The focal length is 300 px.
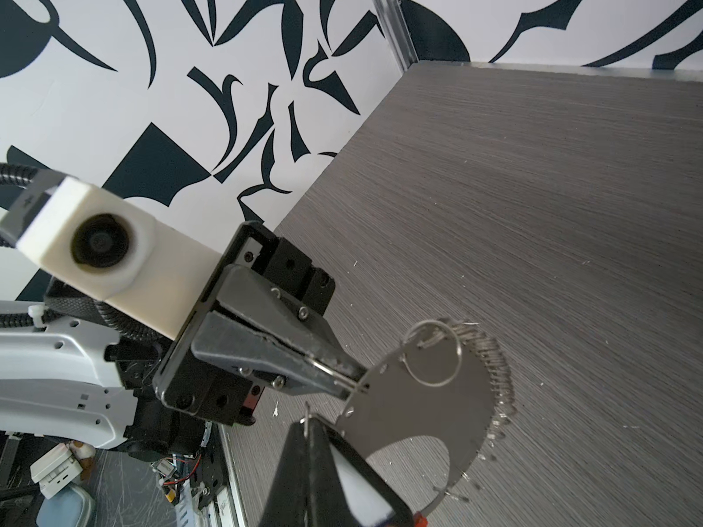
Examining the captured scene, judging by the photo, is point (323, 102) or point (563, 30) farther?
point (323, 102)

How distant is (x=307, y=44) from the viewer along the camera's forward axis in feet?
1.886

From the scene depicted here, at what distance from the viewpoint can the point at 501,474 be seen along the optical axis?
0.936ft

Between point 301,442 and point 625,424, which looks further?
point 625,424

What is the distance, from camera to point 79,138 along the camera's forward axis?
0.434m

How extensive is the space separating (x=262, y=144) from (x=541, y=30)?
489 millimetres

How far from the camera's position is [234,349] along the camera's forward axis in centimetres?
11.9

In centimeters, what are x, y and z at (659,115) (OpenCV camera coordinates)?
(32.2, -14.7, 36.7)

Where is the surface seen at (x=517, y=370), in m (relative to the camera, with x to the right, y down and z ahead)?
(0.160, 0.100, 0.316)

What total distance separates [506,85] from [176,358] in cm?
56.9

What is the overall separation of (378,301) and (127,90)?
20.52 inches

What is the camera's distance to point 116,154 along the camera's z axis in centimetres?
47.4

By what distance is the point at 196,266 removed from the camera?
143 mm

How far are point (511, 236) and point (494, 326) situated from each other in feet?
0.354

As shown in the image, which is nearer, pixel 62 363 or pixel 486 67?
pixel 62 363

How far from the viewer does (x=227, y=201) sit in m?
0.629

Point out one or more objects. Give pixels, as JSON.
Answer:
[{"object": "silver plate", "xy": [422, 420]}]

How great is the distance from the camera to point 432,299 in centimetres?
39.3
